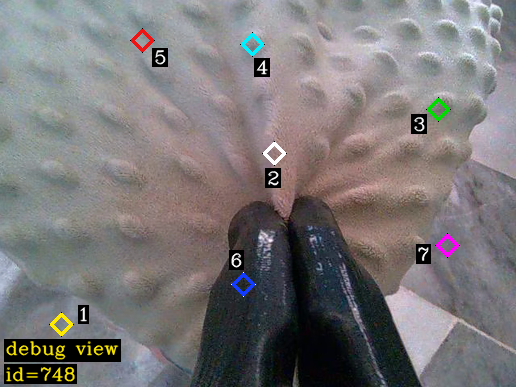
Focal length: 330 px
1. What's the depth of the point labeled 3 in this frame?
The depth is 12.7 cm.
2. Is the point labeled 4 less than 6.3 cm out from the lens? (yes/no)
No.
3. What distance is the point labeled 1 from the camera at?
Depth: 44.7 cm.
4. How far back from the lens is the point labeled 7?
Roughly 56.4 cm from the viewpoint.
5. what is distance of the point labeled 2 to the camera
About 9.9 cm.
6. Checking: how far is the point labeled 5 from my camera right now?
Around 11.7 cm.
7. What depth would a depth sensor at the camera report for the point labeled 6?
Depth: 6.1 cm.
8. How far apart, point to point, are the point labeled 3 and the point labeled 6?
The distance is about 10.9 cm.
